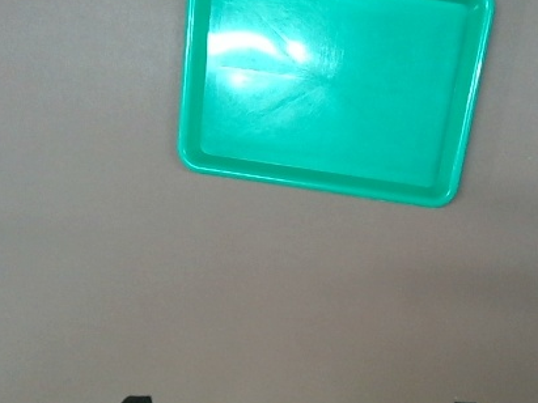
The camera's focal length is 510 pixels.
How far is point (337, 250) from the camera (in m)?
0.653
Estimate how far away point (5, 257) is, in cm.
67.2
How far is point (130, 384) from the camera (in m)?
0.715
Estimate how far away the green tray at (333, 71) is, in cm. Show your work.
True size ~ 33.5 cm
Edge pixels: (186, 55), (475, 96)
Apparent size = sqrt((475 - 186)**2 + (96 - 55)**2) = 292 px
Depth = focal length * true size / apparent size = 510 * 33.5 / 292 = 58.5 cm
